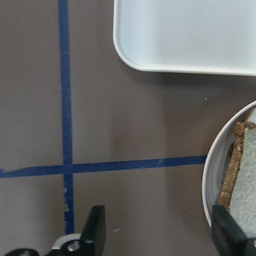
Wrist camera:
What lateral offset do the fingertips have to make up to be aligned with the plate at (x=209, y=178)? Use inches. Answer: right 2.6
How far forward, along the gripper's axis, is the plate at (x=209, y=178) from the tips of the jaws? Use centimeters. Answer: 11.4
